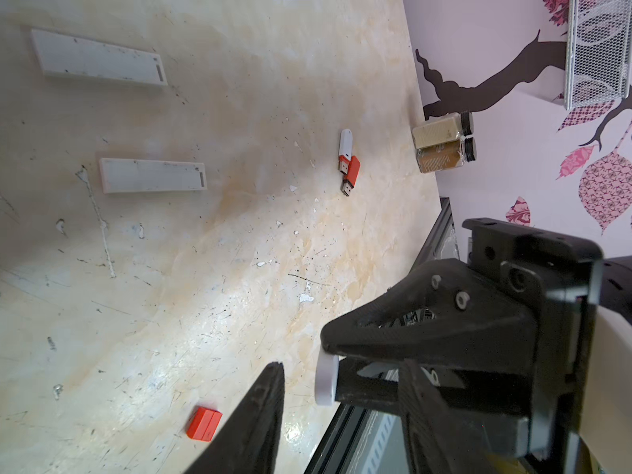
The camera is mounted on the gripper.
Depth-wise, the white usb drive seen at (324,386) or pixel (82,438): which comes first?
The white usb drive seen at (324,386)
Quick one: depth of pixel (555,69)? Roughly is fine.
47 centimeters
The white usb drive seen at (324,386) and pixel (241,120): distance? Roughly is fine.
20 centimeters
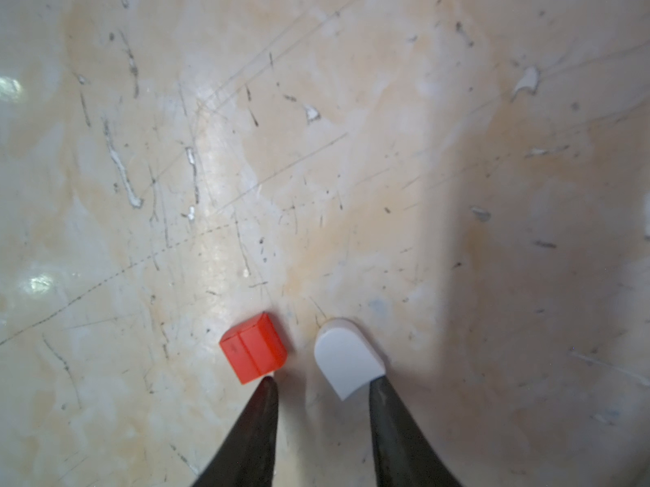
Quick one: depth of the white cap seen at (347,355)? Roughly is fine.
9 centimeters
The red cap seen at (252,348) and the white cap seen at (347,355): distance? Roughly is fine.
3 centimeters
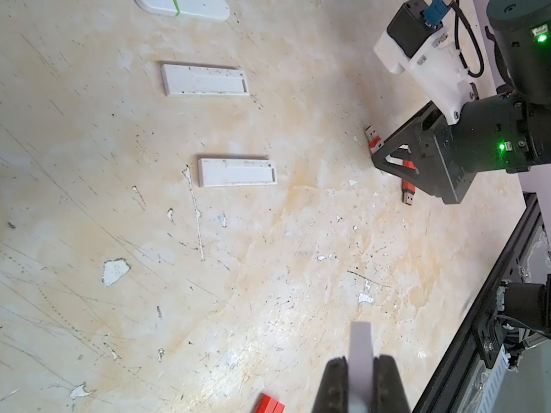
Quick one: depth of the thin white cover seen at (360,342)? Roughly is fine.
10 centimeters
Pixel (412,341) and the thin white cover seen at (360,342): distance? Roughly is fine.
29 centimeters
